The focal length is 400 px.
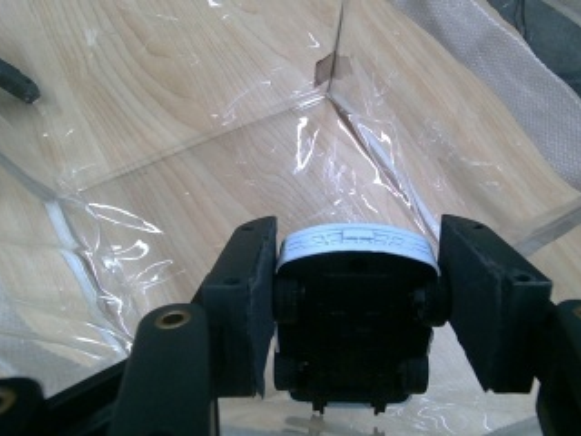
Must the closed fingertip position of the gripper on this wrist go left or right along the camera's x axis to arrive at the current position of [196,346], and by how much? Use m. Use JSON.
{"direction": "left", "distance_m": 0.033}

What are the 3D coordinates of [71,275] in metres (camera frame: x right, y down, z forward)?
(-0.147, 0.039, 0.280)

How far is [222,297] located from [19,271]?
0.270 metres

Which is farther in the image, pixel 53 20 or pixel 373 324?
pixel 53 20

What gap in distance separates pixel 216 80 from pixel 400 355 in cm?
30.9

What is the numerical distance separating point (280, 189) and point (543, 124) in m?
0.189

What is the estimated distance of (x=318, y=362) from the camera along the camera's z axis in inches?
3.84

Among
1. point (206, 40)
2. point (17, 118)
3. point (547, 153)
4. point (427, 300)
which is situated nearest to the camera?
point (427, 300)

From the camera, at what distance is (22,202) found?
0.300 metres

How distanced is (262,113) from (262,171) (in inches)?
2.20

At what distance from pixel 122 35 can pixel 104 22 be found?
2.3 centimetres

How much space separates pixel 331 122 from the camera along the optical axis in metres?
0.337

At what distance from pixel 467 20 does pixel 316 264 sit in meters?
0.159

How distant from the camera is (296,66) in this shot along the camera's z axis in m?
0.358

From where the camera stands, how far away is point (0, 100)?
332mm

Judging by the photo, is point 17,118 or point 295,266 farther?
point 17,118

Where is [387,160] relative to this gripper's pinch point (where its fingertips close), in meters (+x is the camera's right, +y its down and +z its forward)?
(0.063, -0.055, 0.215)

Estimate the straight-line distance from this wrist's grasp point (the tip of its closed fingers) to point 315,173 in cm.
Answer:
21.1

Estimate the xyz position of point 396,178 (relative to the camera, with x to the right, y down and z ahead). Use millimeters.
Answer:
(88, -32, 319)

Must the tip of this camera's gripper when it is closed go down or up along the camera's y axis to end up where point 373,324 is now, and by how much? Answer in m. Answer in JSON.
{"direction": "down", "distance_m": 0.019}

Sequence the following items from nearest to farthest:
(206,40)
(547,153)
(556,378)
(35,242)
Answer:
(556,378)
(547,153)
(35,242)
(206,40)

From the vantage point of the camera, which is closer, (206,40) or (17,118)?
(17,118)

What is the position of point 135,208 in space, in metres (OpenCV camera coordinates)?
(-0.112, -0.007, 0.300)

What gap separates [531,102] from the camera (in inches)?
6.77

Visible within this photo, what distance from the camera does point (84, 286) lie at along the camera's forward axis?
0.278 m

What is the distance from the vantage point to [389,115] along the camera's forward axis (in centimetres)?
34.4

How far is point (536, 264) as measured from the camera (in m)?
0.298
